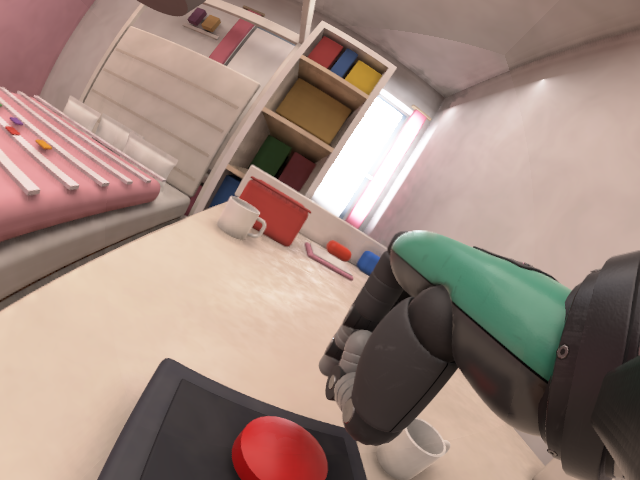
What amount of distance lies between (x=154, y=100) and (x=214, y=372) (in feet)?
7.766

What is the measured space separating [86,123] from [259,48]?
5.595 feet

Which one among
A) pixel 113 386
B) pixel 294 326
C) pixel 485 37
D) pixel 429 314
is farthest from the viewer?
pixel 485 37

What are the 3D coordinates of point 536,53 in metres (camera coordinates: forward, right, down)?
(1.145, 1.497, -1.290)

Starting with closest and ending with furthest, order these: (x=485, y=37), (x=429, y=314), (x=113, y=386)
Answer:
(x=429, y=314)
(x=113, y=386)
(x=485, y=37)

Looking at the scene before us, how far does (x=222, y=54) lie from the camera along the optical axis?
2.069m

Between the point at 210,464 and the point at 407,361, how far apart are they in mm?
126

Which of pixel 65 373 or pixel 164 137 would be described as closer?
pixel 65 373

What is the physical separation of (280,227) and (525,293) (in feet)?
3.018

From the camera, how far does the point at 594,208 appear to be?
0.627 meters

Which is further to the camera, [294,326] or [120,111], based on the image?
[120,111]

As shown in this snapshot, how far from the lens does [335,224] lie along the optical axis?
1.470 m

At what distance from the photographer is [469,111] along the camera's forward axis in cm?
187.4

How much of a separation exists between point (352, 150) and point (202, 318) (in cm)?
239.4

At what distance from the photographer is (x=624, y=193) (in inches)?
19.91

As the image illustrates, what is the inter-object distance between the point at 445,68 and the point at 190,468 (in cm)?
289.7

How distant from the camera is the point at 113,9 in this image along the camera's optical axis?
1782 millimetres

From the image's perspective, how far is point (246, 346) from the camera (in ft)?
1.117

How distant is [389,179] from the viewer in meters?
2.532

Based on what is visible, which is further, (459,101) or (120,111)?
(459,101)

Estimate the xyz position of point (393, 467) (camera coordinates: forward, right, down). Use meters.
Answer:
(0.225, 0.083, 0.257)

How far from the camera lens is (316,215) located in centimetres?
144.8

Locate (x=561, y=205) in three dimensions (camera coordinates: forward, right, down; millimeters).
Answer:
(787, 967, -138)
